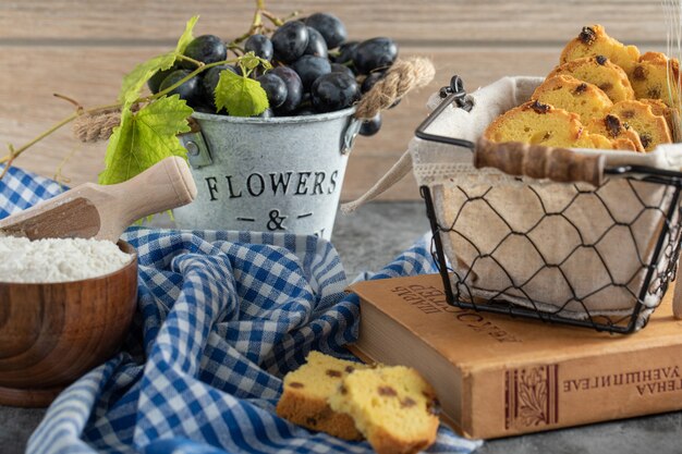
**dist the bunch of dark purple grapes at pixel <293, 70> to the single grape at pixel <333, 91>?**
35 millimeters.

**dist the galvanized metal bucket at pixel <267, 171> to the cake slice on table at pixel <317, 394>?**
249 millimeters.

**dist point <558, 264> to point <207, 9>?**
582 millimeters.

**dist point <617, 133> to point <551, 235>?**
75 millimeters.

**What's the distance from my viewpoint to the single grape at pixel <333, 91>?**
965 millimeters.

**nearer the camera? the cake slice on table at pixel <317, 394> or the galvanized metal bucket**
The cake slice on table.

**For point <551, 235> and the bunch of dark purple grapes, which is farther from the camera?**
The bunch of dark purple grapes.

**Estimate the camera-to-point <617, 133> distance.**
812 millimeters.

